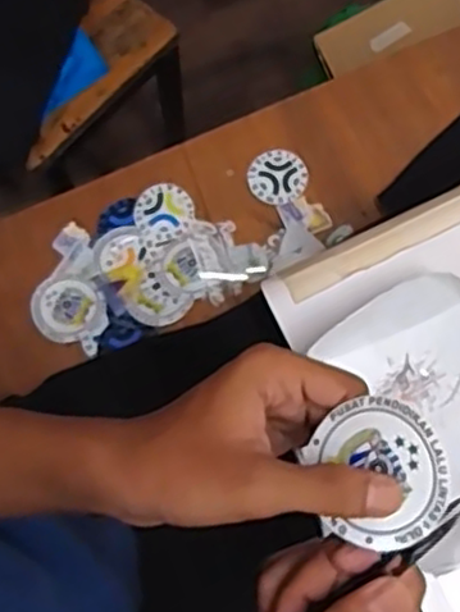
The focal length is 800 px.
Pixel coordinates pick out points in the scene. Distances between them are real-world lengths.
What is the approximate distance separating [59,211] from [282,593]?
489mm

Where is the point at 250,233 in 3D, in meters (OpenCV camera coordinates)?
(0.020, -0.072, 0.767)

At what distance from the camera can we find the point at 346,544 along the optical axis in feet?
1.225

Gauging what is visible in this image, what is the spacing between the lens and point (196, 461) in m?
0.367

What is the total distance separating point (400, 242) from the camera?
594 mm

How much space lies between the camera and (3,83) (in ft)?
3.585

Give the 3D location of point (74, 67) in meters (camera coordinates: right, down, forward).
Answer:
(-0.218, -0.337, 1.094)

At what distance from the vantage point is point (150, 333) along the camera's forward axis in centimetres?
74.2

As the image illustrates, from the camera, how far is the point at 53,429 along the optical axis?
15.43 inches

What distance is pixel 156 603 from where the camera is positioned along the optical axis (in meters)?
0.578

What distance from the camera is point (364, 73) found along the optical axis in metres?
0.801

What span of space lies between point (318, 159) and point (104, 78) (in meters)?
0.452

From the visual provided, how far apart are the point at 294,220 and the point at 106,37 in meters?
0.519

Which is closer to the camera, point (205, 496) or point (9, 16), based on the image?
point (205, 496)

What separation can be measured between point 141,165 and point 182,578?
38.8cm

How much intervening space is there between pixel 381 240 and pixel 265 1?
135.9cm

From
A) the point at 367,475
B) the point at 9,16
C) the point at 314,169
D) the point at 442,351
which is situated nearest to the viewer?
the point at 367,475

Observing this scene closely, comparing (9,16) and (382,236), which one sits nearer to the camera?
(382,236)

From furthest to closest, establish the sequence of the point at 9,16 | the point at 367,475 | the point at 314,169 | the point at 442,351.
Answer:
1. the point at 9,16
2. the point at 314,169
3. the point at 442,351
4. the point at 367,475

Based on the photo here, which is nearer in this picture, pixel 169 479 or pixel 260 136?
pixel 169 479

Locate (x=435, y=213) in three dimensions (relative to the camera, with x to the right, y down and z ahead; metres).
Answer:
(0.158, -0.072, 0.602)

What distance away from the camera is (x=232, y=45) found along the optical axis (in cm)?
173.8

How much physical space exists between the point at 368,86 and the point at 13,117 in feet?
1.738
